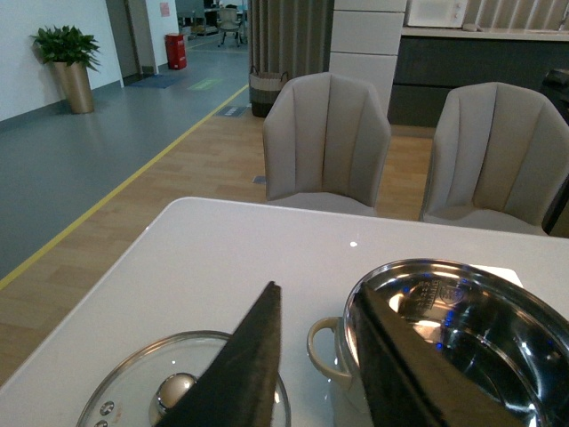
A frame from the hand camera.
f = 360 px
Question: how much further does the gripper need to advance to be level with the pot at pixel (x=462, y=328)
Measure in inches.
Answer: about 8.8 in

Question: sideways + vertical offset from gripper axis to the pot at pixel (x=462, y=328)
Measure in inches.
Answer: right by 8.2 in, down by 10.1 in

